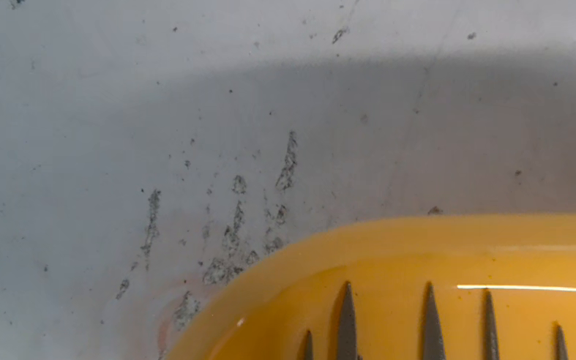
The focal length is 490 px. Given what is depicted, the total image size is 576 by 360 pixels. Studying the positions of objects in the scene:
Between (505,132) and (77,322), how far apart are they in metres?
0.140

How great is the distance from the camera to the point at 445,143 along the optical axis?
5.47 inches

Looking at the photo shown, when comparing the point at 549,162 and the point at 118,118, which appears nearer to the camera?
the point at 549,162

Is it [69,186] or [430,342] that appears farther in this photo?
[69,186]

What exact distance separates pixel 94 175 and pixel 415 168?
97 millimetres

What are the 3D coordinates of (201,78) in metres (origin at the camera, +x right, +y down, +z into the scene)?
(-0.025, -0.027, 0.152)

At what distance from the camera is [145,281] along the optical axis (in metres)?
0.153

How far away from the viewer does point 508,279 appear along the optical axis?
131mm

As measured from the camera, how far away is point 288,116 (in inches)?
5.79

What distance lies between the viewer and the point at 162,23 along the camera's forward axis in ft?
0.508

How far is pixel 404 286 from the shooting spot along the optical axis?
13.6cm

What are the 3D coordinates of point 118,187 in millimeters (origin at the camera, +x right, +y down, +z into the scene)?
(-52, 3, 155)

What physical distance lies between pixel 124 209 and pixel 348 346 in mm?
78

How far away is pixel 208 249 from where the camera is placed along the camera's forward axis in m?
0.150

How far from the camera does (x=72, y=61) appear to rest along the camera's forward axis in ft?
0.522

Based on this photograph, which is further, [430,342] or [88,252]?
[88,252]

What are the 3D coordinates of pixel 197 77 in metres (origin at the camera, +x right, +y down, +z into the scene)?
(-0.026, -0.027, 0.152)

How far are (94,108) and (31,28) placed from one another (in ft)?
0.098

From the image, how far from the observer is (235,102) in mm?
150
